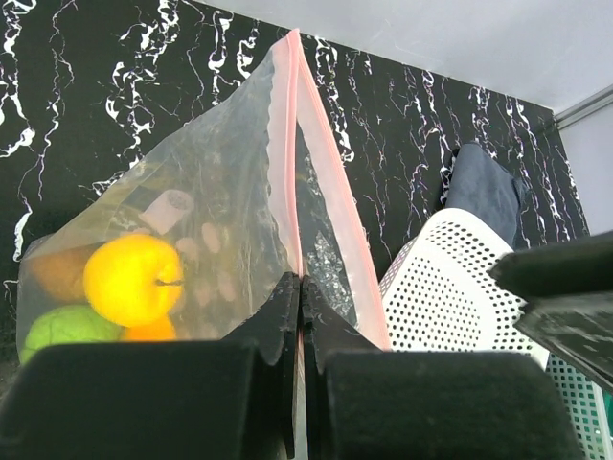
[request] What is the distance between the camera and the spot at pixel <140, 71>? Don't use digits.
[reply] forty-five centimetres
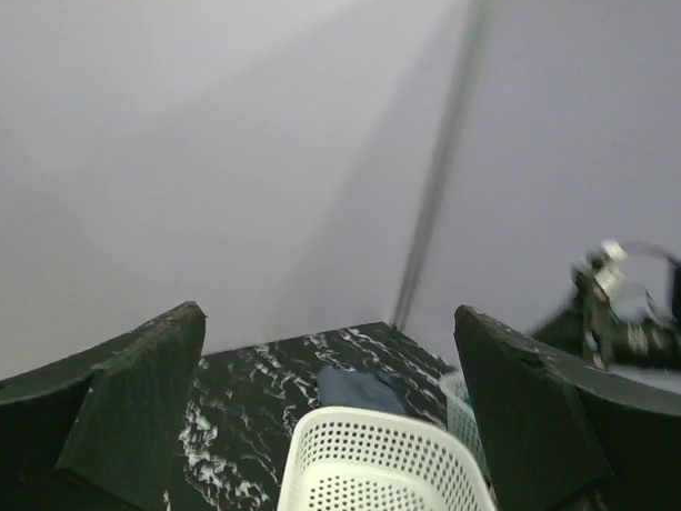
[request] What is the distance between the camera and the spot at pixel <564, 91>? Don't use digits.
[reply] eighty-three centimetres
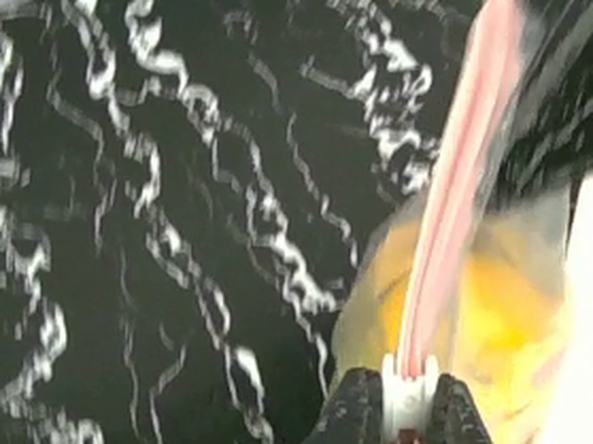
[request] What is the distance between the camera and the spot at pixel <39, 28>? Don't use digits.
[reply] sixty-four centimetres
